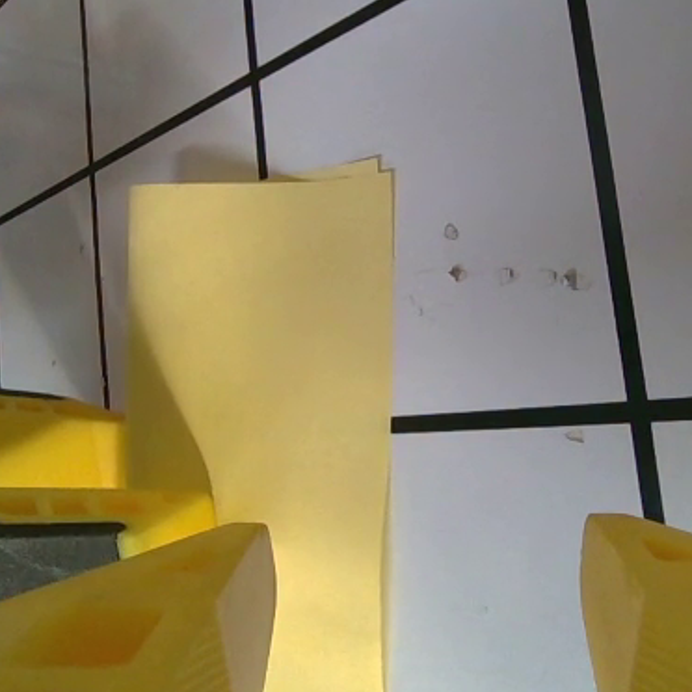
How far is the strip at (261,356) displaced sideways from the gripper fingers? Reply in plain English.

It's 4.3 centimetres left.

In the direction the fingers point, how far is the strip at (261,356) ahead of the jaws? Reply in plain English.

10.6 centimetres along the approach axis.

